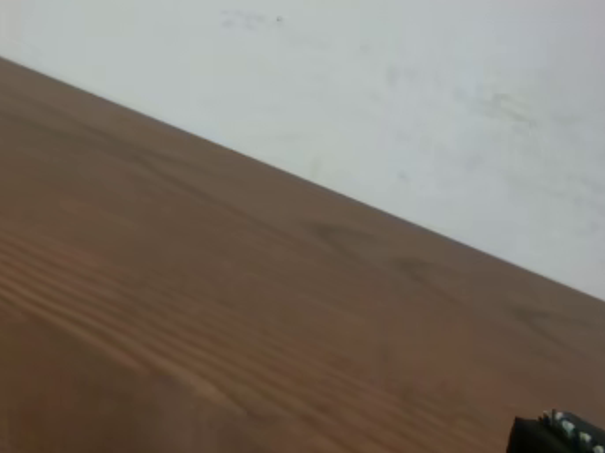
Is point (291, 110) out past 0.94 metres from the camera?
Options: Yes | No
No
Is point (461, 413) out past 0.76 metres from the camera?
Options: Yes | No
No
Is point (67, 420) out past 0.2 metres from the camera?
Options: No | Yes
Yes
Is point (508, 258) out past 1.2 metres from the camera?
Options: Yes | No
No
